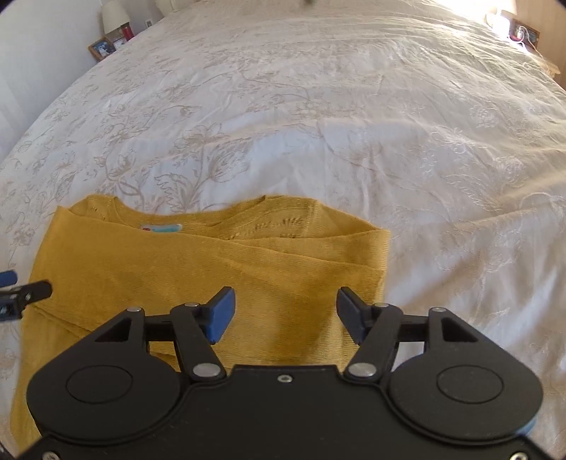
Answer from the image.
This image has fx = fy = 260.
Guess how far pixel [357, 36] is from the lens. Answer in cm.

About 50.8 cm.

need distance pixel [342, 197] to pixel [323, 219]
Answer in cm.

roughly 3.4 cm

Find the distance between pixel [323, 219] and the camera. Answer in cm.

The depth is 23.0 cm.

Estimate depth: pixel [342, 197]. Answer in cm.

Roughly 24.6 cm from the viewpoint.

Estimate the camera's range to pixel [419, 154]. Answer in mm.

It's about 257 mm away.

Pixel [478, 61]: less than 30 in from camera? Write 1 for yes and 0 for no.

1

